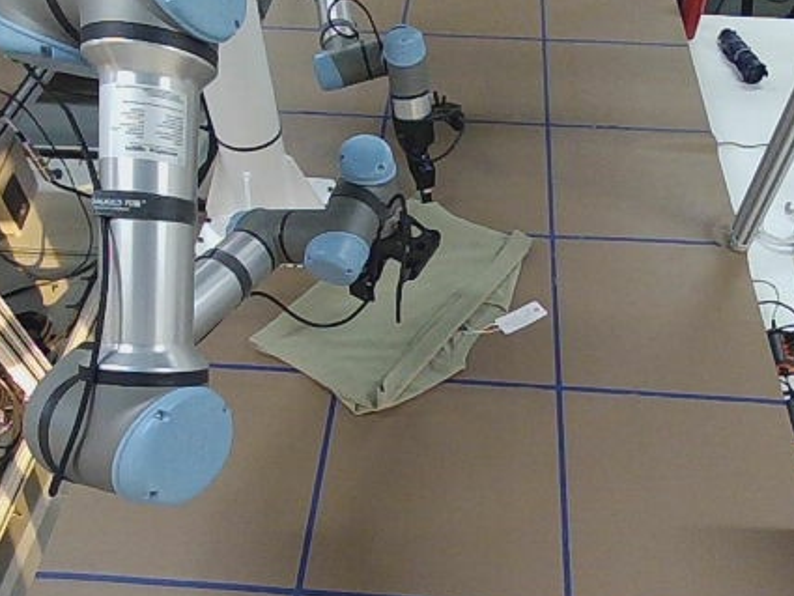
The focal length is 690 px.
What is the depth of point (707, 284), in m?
1.386
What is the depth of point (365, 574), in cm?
103.3
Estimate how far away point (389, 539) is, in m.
1.068
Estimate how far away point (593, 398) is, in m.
1.224
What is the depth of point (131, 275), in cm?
61.4
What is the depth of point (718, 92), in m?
1.959
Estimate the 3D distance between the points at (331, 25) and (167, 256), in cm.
101.7
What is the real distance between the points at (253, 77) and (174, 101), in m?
0.644
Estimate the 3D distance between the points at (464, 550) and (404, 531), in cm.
9.7
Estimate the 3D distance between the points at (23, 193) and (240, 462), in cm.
195.7
